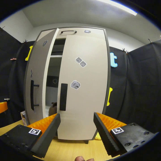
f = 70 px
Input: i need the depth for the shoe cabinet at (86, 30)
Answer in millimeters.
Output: 403
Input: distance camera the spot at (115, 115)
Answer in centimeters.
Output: 99.7
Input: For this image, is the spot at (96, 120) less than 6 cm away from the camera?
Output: No
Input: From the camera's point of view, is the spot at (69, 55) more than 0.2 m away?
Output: Yes
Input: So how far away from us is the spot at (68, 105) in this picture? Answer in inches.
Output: 13.8
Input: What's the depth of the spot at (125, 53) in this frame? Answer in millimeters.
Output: 1108
